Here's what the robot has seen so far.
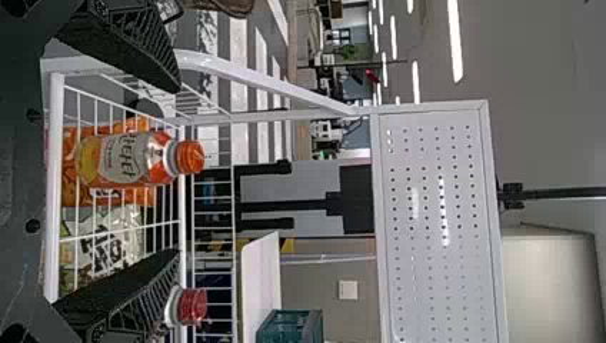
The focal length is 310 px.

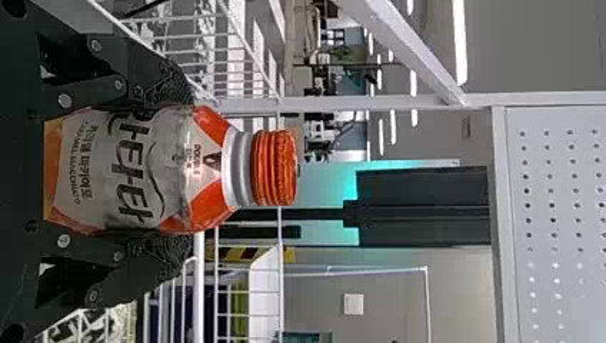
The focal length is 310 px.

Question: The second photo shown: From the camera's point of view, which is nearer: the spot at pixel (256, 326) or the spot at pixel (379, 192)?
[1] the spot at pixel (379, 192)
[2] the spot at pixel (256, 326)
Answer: 2

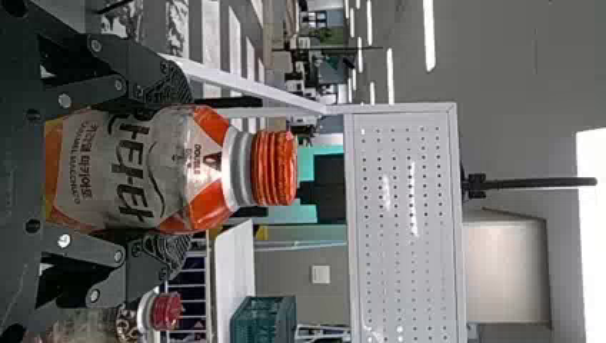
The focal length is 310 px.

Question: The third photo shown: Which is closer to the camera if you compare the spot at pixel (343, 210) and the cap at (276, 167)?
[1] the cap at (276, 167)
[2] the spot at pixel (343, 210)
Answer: 1

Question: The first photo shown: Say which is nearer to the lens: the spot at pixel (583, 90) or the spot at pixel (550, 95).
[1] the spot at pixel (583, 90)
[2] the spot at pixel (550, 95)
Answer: 1

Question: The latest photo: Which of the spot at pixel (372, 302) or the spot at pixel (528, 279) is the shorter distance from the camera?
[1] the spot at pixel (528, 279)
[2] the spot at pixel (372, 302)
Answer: 2

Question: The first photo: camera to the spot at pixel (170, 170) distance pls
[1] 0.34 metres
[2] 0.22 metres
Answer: 1

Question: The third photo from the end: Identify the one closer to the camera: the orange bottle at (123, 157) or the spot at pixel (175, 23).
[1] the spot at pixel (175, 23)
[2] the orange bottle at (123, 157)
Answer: 2

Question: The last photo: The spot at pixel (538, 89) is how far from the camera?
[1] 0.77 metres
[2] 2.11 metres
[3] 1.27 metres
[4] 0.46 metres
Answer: 2

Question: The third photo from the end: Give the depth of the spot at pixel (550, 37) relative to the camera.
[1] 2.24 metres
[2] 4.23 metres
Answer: 1

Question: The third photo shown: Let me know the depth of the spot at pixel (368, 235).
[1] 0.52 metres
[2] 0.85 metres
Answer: 1

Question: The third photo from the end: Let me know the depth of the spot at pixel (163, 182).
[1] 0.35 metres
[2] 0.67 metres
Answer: 1

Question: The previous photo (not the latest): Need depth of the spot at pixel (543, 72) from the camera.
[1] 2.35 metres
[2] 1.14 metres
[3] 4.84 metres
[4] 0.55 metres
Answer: 1

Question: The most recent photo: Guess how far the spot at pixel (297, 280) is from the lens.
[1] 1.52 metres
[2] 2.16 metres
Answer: 2

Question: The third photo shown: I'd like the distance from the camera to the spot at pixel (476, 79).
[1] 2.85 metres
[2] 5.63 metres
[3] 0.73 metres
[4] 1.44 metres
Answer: 1

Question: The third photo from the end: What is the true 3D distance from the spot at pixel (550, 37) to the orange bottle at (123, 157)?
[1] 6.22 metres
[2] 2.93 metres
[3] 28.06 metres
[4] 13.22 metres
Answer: 2

